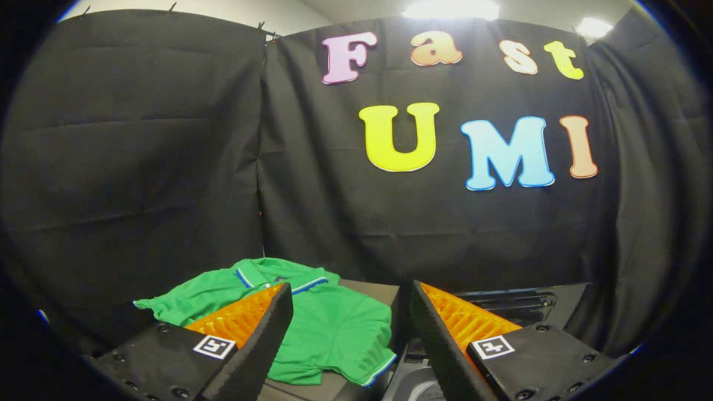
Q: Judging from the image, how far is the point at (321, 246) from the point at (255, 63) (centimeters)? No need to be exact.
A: 105
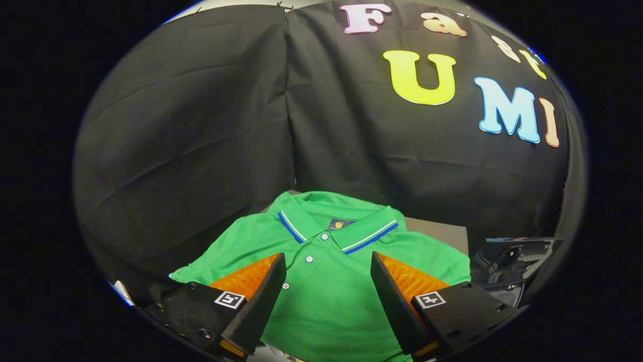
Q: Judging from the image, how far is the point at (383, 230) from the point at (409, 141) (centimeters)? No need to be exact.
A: 60
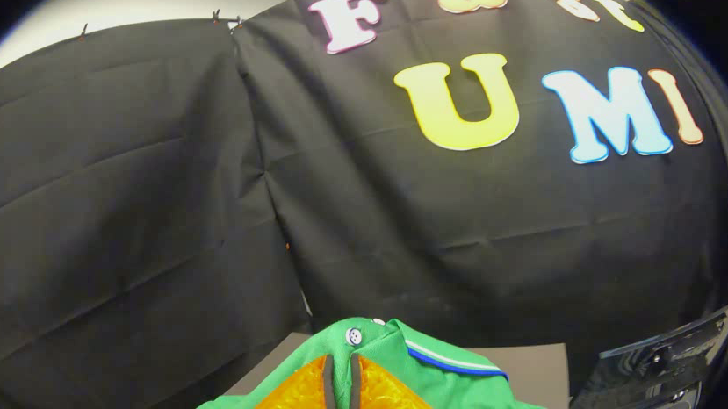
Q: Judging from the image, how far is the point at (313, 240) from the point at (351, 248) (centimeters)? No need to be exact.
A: 12
